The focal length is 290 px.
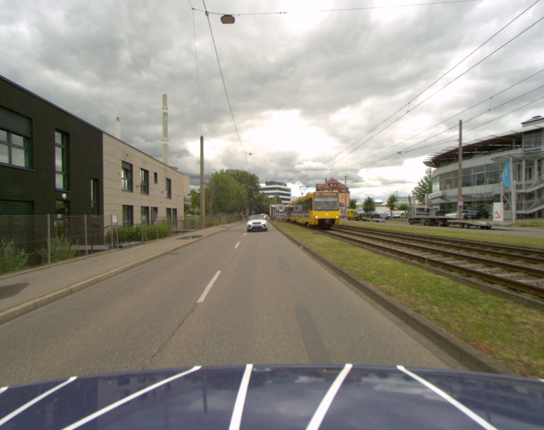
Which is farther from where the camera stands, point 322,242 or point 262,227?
point 262,227

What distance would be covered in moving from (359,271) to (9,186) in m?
14.0

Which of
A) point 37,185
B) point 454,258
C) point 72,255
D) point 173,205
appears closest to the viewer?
point 454,258

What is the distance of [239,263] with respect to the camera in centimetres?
1016

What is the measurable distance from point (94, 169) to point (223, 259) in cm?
1239

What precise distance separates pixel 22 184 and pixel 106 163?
7.43 metres

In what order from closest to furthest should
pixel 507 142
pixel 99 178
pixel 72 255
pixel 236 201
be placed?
pixel 72 255, pixel 99 178, pixel 507 142, pixel 236 201

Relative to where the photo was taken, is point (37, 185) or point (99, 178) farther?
point (99, 178)

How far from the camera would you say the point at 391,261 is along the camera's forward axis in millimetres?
9540

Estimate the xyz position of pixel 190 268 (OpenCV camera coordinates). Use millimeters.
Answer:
(-2755, 1763, 9503)

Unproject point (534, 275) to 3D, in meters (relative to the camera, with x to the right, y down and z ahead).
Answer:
(6.35, 1.47, 7.72)

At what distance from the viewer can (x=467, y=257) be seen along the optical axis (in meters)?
11.1

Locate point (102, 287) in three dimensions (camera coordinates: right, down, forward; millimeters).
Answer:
(-4402, 1865, 7204)

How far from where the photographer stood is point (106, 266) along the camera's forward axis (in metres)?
9.64

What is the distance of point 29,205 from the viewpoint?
1268 cm

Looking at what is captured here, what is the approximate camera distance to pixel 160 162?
30244 millimetres

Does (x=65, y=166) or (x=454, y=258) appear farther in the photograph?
(x=65, y=166)

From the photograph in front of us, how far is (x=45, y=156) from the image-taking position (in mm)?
13520

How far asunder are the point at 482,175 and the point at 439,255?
53200 millimetres

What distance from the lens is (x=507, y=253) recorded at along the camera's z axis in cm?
1207

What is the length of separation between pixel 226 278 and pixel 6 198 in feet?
34.9

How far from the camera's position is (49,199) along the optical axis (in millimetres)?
13781

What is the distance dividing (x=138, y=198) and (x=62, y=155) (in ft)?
30.0
